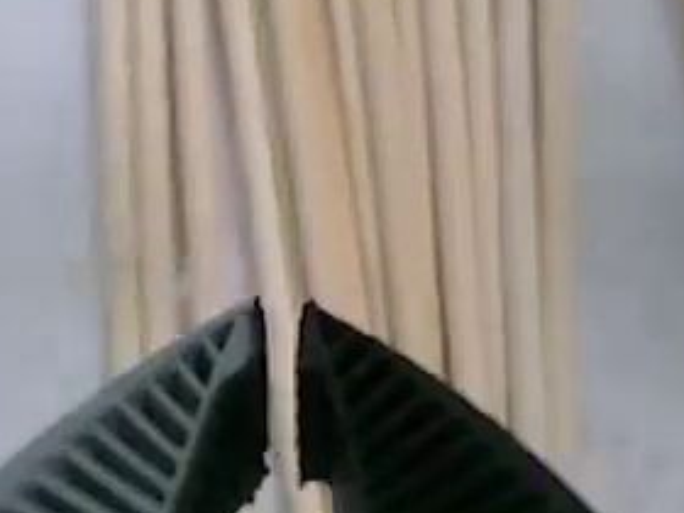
In camera coordinates, the spot at (482, 128) has a depth of 183mm.
The spot at (492, 86) sits 182mm from the camera.
Out of the spot at (338, 374) and the spot at (340, 218), the one further from the camera is the spot at (340, 218).
The spot at (396, 20) sits 181mm from the camera.
The picture puts the spot at (287, 169) at a depth of 187mm.
Looking through the camera, the spot at (284, 218) is about 188mm away.
The estimated distance from the spot at (287, 169) to the spot at (396, 20) is 31mm.
